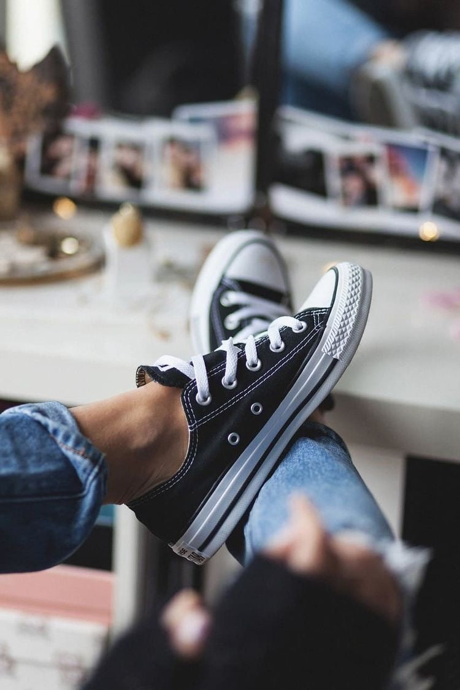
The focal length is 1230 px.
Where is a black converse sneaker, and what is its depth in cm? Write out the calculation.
Pixel: (249, 410)
Endpoints: (159, 536), (355, 267)
Size in pixels = sqrt((355 - 159)^2 + (536 - 267)^2) = 333 px
Actual size ≈ 25.0 cm
Depth = focal length * actual size / size in pixels = 1230 * 25.0 / 333 = 92.3 cm
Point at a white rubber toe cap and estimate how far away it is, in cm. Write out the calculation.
Pixel: (321, 292)
Endpoints: (303, 310), (336, 273)
Size in pixels = sqrt((336 - 303)^2 + (310 - 273)^2) = 50 px
Actual size ≈ 4.0 cm
Depth = focal length * actual size / size in pixels = 1230 * 4.0 / 50 = 98.4 cm
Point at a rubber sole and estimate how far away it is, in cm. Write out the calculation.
Pixel: (283, 419)
Endpoints: (192, 562), (370, 276)
Size in pixels = sqrt((370 - 192)^2 + (562 - 276)^2) = 337 px
Actual size ≈ 25.4 cm
Depth = focal length * actual size / size in pixels = 1230 * 25.4 / 337 = 92.7 cm
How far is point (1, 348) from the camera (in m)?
1.090
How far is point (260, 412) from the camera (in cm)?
92.6
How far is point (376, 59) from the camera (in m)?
1.305
